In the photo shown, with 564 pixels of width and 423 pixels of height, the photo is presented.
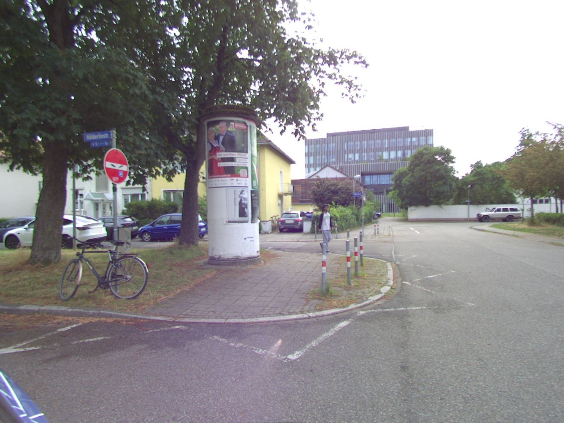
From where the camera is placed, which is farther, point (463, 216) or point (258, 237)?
point (463, 216)

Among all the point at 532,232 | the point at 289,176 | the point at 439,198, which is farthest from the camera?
the point at 439,198

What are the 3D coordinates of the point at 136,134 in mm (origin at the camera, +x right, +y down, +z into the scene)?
(-3133, -1601, 7589)

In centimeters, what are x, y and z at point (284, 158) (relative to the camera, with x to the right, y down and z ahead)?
(29, -519, 3561)

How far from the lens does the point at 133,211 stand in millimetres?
25511

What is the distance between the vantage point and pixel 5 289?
6.64m

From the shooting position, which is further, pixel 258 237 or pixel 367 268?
pixel 258 237

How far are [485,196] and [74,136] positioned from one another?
4940 centimetres

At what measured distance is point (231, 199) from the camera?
8.91 meters

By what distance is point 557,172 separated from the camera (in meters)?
17.3

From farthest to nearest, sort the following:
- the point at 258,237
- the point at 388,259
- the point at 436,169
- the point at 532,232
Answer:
the point at 436,169 > the point at 532,232 > the point at 388,259 > the point at 258,237

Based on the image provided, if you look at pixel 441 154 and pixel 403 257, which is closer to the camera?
pixel 403 257

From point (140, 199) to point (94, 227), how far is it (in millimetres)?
14436

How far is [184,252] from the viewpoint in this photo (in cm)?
1103

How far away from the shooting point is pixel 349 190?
109 feet

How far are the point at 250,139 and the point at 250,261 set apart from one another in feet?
10.1

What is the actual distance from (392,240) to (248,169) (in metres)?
12.0

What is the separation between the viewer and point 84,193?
103 feet

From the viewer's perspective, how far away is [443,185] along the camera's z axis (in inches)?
1783

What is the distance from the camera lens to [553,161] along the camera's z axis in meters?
17.2

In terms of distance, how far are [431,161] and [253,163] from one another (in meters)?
41.8

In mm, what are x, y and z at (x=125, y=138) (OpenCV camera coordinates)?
(-3030, -1365, 6830)

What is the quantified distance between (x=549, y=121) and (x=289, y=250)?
16.7 m
